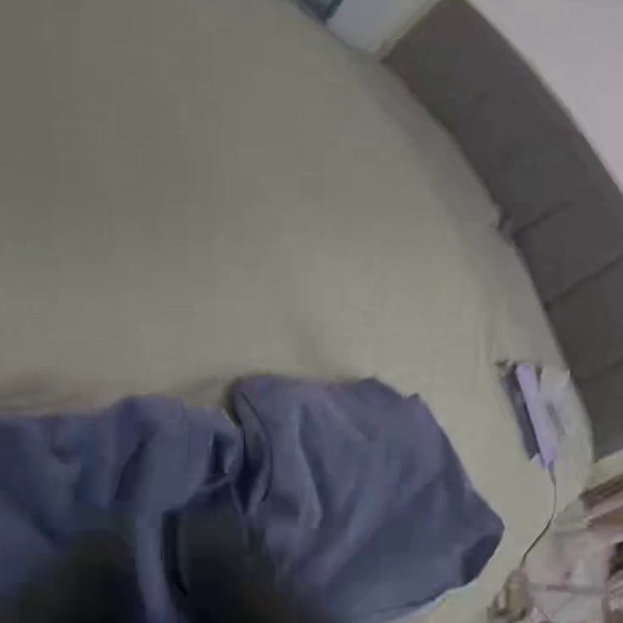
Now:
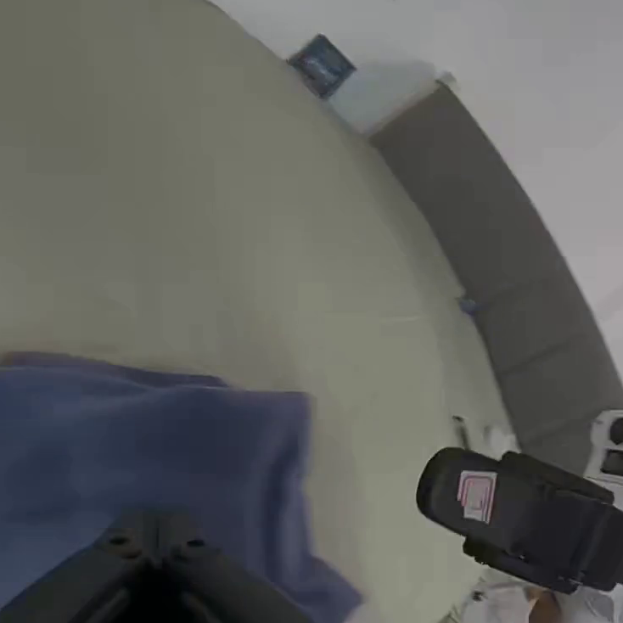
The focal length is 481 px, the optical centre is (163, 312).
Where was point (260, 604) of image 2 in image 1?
on the gripper
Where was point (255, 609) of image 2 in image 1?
on the gripper
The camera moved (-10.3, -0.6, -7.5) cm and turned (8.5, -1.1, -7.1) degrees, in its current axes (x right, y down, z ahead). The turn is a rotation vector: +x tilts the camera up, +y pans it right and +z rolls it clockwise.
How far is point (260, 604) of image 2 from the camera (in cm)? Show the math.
Match in image 1: it moves with the camera, so can't triangulate
Depth ~ 6.9 cm
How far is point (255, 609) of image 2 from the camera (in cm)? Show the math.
Match in image 1: it moves with the camera, so can't triangulate
Depth ~ 6.8 cm
